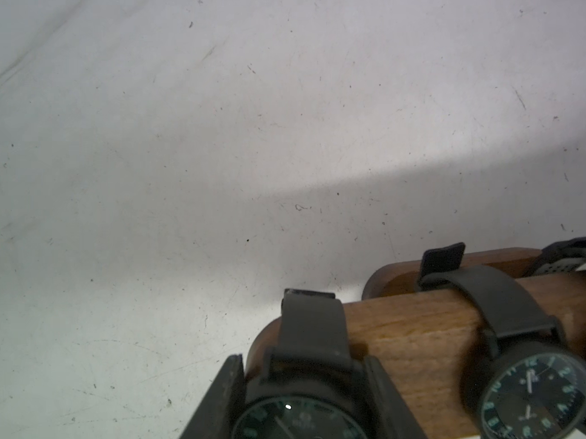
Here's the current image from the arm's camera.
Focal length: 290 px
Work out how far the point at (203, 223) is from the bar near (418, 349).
Around 132mm, point to point.
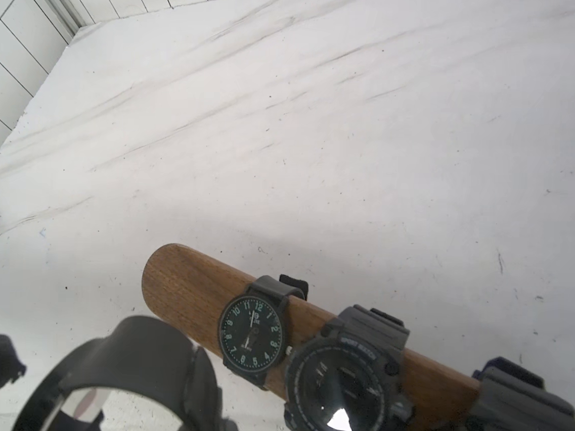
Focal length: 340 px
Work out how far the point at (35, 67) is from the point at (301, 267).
Around 694mm, point to point.
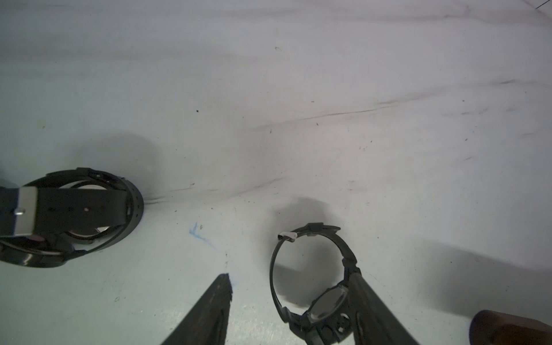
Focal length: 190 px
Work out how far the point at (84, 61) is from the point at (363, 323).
Around 239mm, point to point.
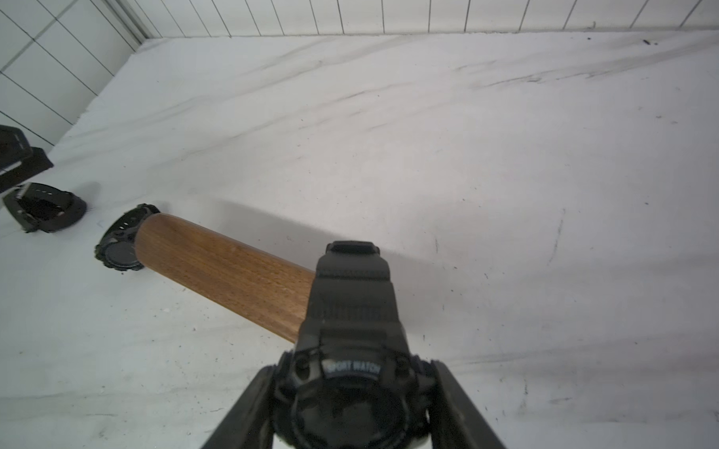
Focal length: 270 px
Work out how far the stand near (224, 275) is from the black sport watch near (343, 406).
Around 171mm, point to point.
